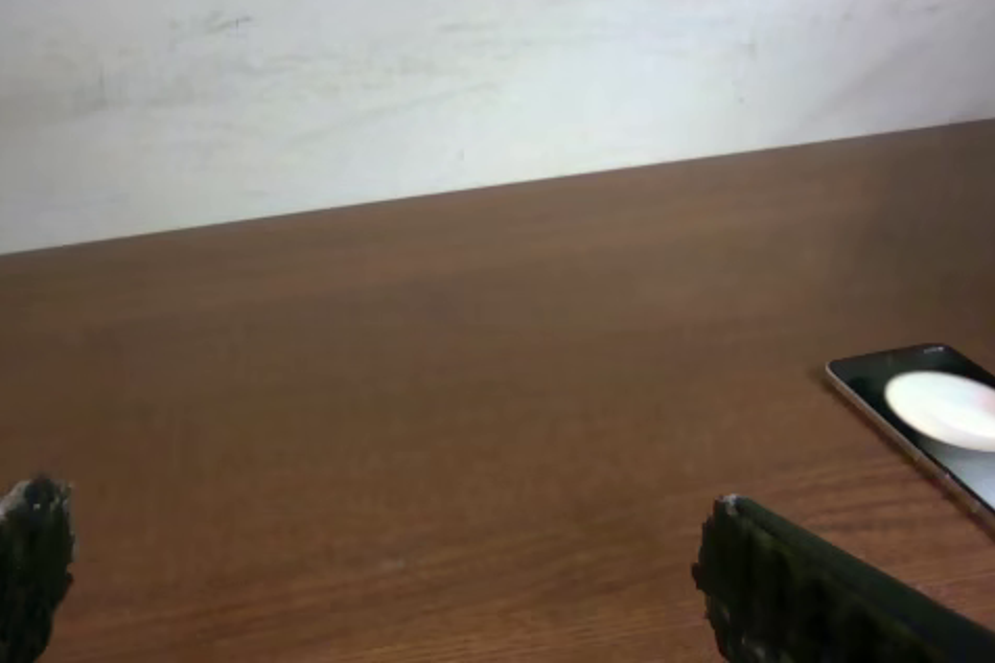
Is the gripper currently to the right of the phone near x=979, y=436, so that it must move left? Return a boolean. false
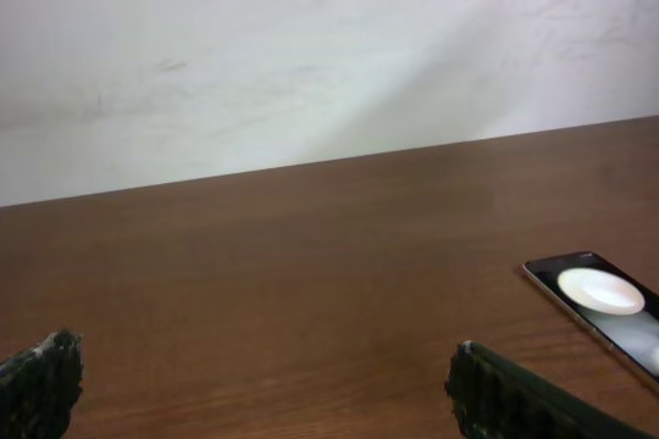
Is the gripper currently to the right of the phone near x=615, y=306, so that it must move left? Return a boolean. false
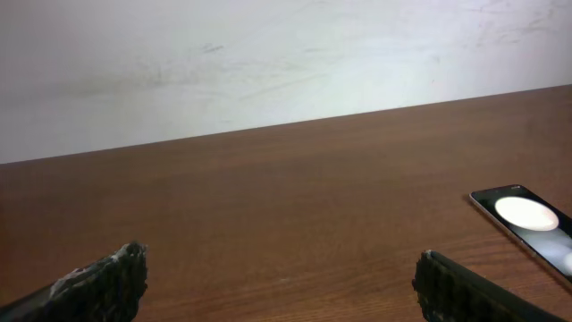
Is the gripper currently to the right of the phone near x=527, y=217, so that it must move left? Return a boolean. false
